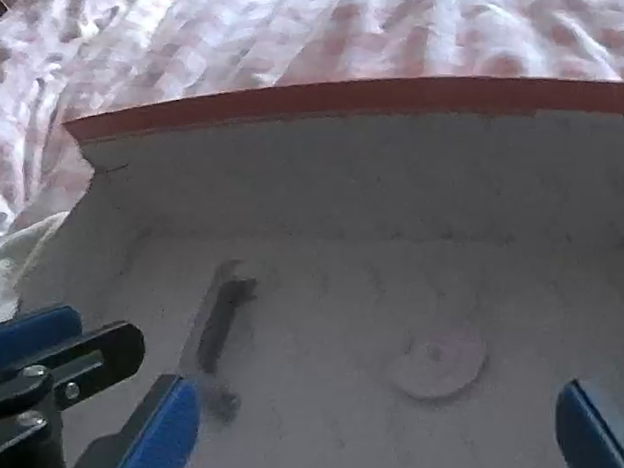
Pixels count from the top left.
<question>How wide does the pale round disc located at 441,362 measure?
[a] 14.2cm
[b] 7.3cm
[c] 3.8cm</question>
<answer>c</answer>
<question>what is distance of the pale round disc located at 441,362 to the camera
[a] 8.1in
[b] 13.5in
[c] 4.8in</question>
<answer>a</answer>
